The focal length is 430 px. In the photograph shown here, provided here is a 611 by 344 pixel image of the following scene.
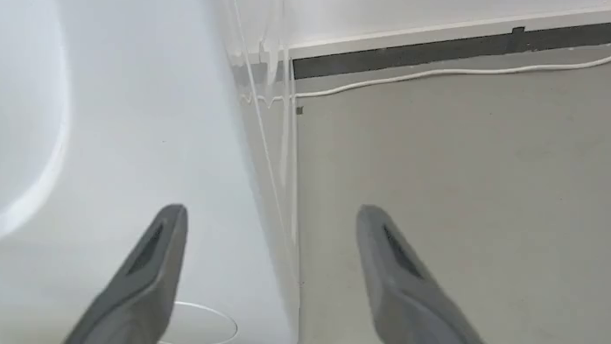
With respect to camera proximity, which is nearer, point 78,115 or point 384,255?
point 384,255

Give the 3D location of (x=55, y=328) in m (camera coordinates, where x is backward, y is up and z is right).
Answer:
(-0.421, -0.167, -0.266)

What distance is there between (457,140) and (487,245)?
0.613 ft

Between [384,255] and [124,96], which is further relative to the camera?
[124,96]

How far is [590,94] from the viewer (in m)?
0.707

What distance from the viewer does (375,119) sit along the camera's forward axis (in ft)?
2.399

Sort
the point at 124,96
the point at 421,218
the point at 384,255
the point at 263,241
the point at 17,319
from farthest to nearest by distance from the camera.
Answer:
the point at 421,218, the point at 17,319, the point at 263,241, the point at 124,96, the point at 384,255

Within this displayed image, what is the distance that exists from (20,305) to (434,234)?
48.2cm

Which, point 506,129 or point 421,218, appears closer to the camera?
point 421,218

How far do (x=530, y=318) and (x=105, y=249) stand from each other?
447 millimetres

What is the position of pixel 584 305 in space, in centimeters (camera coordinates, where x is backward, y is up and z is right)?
(-49.0, -14.7, 30.5)

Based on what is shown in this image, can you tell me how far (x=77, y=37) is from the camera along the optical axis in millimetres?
188

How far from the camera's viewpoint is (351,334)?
0.486 meters

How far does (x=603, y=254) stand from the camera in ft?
1.738

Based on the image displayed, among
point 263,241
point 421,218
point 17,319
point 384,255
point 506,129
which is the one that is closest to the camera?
point 384,255

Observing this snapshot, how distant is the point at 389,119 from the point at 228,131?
53.1 centimetres

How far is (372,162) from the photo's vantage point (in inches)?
26.21

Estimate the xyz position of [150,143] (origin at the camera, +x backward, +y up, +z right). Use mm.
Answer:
(-234, 17, -87)

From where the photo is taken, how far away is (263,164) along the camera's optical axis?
0.956ft

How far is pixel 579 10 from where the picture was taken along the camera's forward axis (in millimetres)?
740

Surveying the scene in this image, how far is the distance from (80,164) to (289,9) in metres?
0.567

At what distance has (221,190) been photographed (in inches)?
10.40

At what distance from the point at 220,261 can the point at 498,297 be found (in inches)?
13.61
